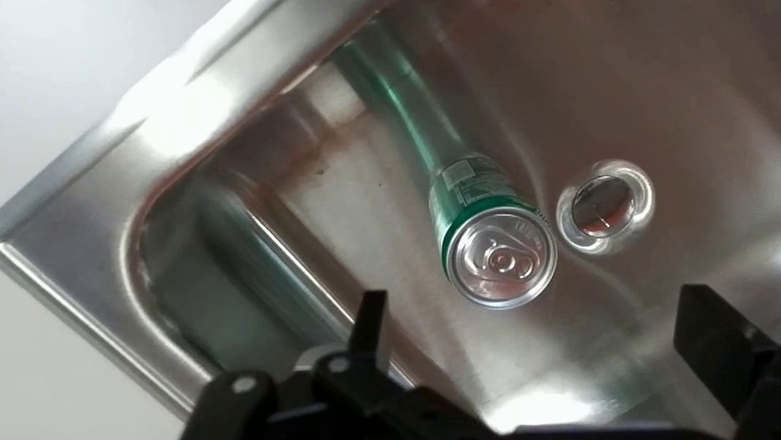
Query: Can the hand, opened 16 cm, get around the drain at (607, 201)?
Result: Yes.
Query: How far away does the can sit from the point where this was shot? Measure in centimetres.
Result: About 24.8 cm.
Query: Where along the depth axis is the drain at (607, 201), counting from the camera? Measure in centimetres.
Result: About 35.1 cm.
Query: Kindly provide the distance between the drain at (607, 201) and the can at (490, 225). Measure in centimetres.
Result: About 13.7 cm.
